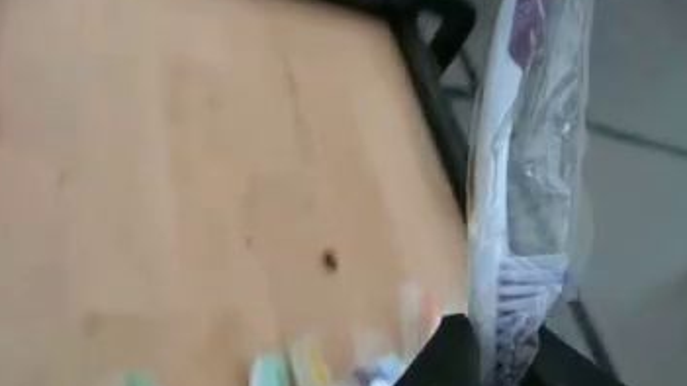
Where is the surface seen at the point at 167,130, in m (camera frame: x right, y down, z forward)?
(-0.105, -0.037, 0.402)

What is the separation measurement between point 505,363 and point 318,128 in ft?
1.260

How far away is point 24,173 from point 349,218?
18.3 centimetres

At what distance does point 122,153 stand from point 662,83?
11.028 ft

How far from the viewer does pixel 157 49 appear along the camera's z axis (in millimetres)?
444

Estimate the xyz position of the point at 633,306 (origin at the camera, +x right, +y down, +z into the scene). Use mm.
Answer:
(908, 355, 1868)

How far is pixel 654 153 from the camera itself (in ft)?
8.608

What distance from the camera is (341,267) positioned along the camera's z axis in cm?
38.9

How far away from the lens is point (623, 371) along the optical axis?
1.658m

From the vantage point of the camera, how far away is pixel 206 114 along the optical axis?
1.392ft

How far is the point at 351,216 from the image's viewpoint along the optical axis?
42.0 centimetres

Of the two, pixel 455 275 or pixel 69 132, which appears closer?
pixel 69 132

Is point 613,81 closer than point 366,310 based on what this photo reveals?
No

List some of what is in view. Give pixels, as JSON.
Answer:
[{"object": "clear wrapper", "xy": [529, 95]}]

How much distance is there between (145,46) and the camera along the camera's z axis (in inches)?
17.40

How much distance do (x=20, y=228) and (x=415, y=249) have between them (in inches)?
8.96

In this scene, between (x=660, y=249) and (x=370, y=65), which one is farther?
(x=660, y=249)

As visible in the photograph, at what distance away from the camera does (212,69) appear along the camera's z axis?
455 millimetres
